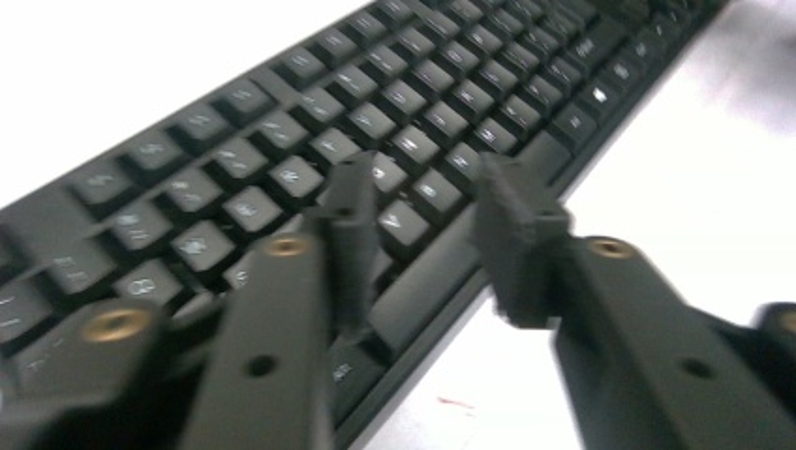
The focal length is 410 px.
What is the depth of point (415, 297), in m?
0.131
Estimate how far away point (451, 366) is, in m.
0.140
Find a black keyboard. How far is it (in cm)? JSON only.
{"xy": [432, 81], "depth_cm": 17.2}
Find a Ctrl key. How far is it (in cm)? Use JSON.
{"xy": [25, 310], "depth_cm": 11.2}
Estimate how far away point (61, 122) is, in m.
0.163
